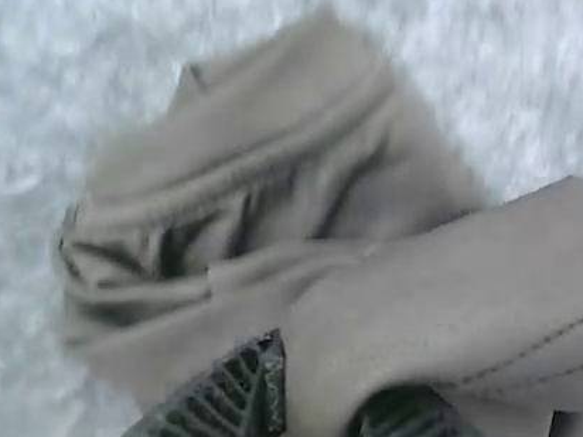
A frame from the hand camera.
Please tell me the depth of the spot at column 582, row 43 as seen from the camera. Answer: It's about 19.6 centimeters away.
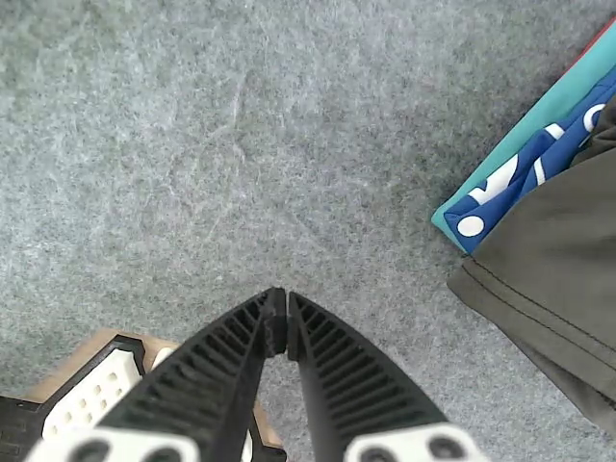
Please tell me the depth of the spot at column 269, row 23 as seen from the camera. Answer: It's about 20.5 centimeters away.
